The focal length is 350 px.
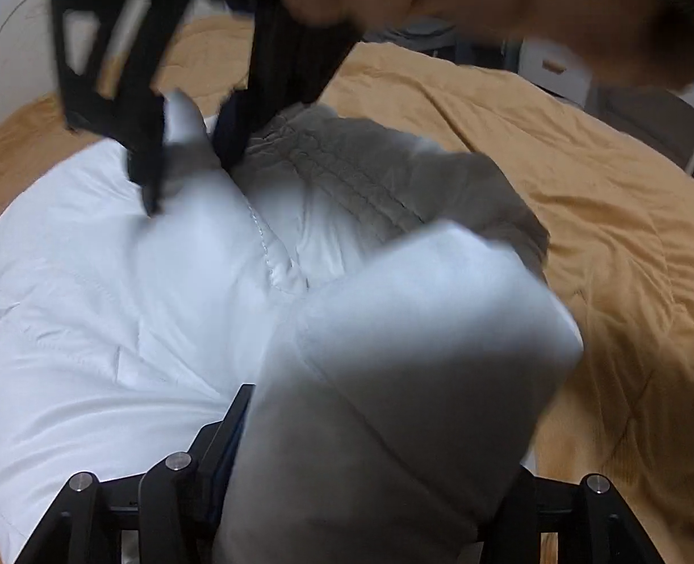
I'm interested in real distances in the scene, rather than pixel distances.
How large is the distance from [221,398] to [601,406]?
0.203m

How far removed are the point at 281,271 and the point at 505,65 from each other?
1651mm

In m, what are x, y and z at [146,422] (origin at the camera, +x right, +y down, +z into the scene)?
(-0.080, 0.054, 0.114)

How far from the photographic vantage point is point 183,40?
100.2 centimetres

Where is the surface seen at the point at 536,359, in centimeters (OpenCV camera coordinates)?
(4.5, 1.8, 7.3)

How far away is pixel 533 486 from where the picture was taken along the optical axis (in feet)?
0.199

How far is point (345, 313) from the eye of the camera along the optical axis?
81mm

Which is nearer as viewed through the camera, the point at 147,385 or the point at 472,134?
the point at 147,385

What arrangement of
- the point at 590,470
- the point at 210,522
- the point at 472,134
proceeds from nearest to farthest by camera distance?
the point at 210,522
the point at 590,470
the point at 472,134

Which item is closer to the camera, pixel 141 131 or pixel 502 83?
pixel 141 131

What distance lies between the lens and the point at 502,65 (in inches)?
49.20

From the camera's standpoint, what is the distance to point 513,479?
0.206 ft

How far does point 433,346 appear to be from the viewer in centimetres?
7.4

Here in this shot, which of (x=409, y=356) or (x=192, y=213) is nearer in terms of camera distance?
(x=409, y=356)

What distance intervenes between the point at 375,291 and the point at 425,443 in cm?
3.7

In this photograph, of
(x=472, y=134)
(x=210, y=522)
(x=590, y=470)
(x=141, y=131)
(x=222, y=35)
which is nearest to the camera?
(x=210, y=522)

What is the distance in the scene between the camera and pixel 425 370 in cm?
7.1

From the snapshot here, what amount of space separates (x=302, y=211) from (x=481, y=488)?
126mm

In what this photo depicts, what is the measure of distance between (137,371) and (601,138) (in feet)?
1.715

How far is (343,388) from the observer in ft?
0.230

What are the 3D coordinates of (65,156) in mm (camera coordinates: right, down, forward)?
(-611, -290, 546)

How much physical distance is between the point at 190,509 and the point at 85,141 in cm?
82.4

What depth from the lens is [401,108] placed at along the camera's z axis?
14.95 inches
